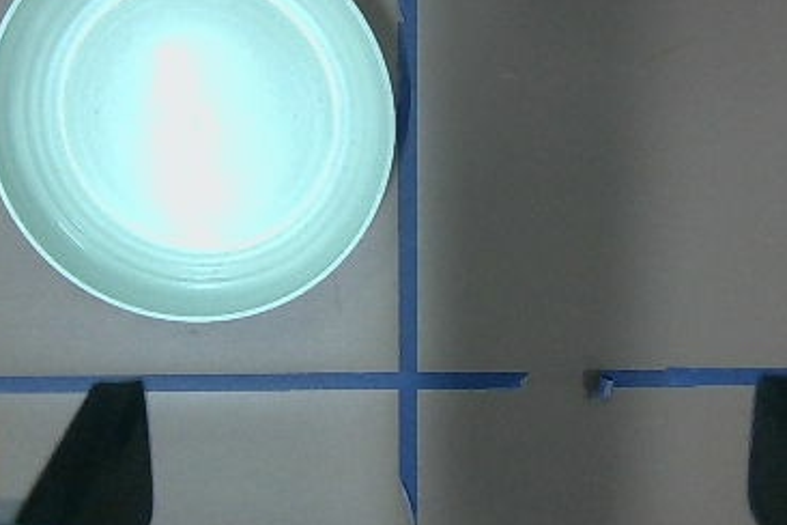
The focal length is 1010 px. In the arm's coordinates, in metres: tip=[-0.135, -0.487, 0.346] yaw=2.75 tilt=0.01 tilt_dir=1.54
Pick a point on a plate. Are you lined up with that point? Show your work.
Plate: pixel (190, 123)
Spot straight below the gripper: (413, 92)
Offset right in the image ~ -0.109 m
Offset up in the image ~ -0.013 m
Image right, in the arm's axes = (cos(yaw), sin(yaw)) = (cos(2.75), sin(2.75)) = (-0.924, 0.382)
Image up, in the arm's axes = (-sin(yaw), cos(yaw)) = (-0.382, -0.924)
Move = offset right * image right + offset up * image up = -0.109 * (-0.924, 0.382) + (-0.013) * (-0.382, -0.924) = (0.106, -0.030) m
Goal = tip + move = (-0.135, -0.487) + (0.106, -0.030) = (-0.029, -0.517) m
Length of the move = sqrt(0.106**2 + (-0.030)**2) = 0.110 m
Lined up (within 0.02 m)? 0.110 >= 0.02, so no
